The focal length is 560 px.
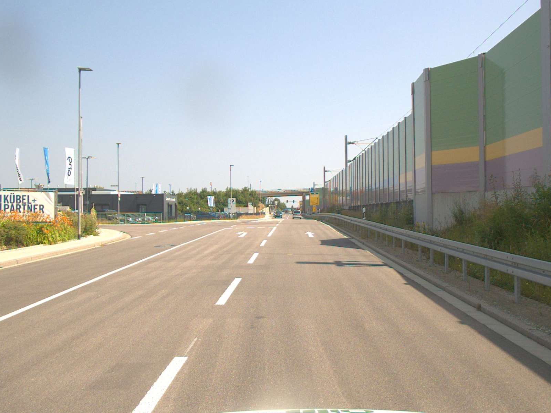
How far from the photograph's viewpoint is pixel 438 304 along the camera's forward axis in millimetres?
8801

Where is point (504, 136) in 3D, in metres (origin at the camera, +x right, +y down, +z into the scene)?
(7.23, -2.10, 17.26)

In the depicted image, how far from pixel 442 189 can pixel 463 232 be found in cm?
277

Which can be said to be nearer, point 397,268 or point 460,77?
point 397,268

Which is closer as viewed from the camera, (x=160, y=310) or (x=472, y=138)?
(x=160, y=310)

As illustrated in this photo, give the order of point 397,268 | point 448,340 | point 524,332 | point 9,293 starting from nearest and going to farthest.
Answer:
point 448,340 → point 524,332 → point 9,293 → point 397,268

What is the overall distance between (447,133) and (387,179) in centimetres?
1766

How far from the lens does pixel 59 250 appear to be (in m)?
21.2

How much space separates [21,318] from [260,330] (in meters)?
3.69

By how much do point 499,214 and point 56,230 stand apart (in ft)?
59.6

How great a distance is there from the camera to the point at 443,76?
20420mm

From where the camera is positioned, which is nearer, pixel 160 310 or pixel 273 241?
pixel 160 310

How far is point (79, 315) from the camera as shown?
8241 mm

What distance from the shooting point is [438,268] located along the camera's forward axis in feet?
43.7

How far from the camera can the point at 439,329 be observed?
7002mm

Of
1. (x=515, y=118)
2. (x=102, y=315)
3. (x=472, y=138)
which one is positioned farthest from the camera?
(x=472, y=138)

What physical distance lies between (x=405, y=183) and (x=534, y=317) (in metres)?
24.9

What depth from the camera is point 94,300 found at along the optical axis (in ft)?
31.2

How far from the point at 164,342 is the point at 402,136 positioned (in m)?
28.4

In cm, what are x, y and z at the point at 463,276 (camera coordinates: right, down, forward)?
(405, 144, 1182)

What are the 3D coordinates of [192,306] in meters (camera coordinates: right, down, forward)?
(-1.26, 1.47, 8.59)

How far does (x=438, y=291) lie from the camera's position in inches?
403

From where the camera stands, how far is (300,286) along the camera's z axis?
10740mm
